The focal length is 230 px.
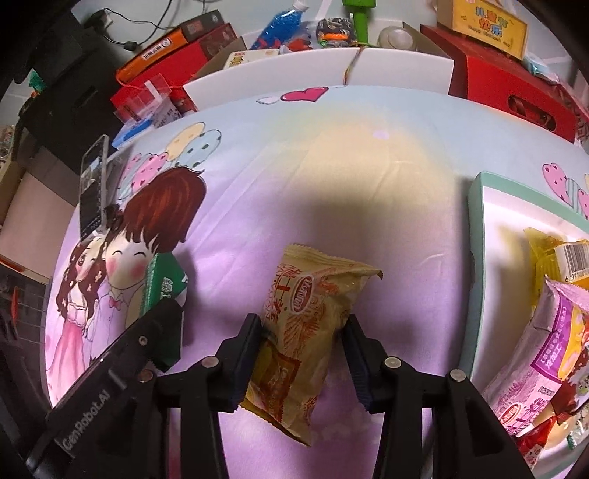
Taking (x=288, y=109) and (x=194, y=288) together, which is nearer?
(x=194, y=288)

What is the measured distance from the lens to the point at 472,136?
0.15m

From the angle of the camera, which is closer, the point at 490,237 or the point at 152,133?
the point at 490,237

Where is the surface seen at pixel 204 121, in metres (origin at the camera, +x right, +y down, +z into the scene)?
(-0.122, -0.182, 0.237)

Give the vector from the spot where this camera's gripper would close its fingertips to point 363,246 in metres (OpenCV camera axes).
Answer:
(0.041, -0.045, 0.011)

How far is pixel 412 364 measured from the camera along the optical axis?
0.11 m

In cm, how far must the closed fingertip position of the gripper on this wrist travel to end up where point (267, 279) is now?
3.6

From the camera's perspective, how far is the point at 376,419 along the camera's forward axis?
0.10m

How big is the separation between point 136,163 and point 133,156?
38mm

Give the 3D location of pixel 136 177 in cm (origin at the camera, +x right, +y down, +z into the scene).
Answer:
(-22.3, -11.5, 23.8)

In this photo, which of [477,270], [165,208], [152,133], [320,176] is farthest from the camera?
[152,133]

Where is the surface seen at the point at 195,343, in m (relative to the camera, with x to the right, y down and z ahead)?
(-0.072, 0.059, 0.141)

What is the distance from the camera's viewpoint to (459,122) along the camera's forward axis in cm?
16.1

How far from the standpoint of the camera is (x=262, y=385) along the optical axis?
96 millimetres

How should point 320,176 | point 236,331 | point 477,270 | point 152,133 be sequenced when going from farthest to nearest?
point 152,133 > point 320,176 > point 236,331 > point 477,270

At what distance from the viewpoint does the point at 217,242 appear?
0.542 feet

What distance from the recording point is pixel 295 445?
4.18 inches

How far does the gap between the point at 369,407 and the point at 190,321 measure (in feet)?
0.43

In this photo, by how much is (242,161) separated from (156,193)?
10.7 cm

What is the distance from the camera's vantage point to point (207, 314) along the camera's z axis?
0.15 m

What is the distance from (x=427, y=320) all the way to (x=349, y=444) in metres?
0.09

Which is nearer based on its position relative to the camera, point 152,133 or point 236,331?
point 236,331

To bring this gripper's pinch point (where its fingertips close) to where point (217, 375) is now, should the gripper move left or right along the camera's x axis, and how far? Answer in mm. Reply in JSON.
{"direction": "left", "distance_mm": 31}

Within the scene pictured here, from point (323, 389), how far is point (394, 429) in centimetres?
7.8

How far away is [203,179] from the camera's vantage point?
19.4 centimetres

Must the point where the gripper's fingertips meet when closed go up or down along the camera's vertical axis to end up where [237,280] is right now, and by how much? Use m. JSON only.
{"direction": "up", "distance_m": 0.023}

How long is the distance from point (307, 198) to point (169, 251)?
125 millimetres
